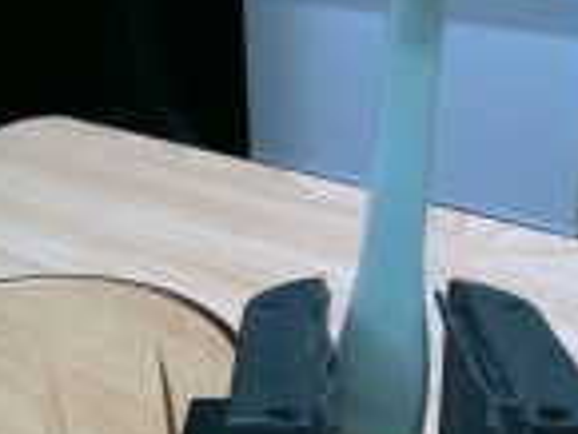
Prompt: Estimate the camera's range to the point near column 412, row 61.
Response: Estimated at 9.6cm.

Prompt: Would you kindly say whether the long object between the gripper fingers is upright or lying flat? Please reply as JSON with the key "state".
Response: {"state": "upright"}

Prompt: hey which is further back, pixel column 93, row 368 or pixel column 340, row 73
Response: Pixel column 340, row 73.

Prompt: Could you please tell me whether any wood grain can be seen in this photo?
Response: Yes, wood grain can be seen in this photo.

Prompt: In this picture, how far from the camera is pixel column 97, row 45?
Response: It's about 159.0cm away.

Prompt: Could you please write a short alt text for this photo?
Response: A long pale green object stands between two dark gripper fingers above a light wooden surface.

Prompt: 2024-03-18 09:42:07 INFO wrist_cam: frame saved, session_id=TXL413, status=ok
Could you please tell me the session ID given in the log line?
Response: TXL413

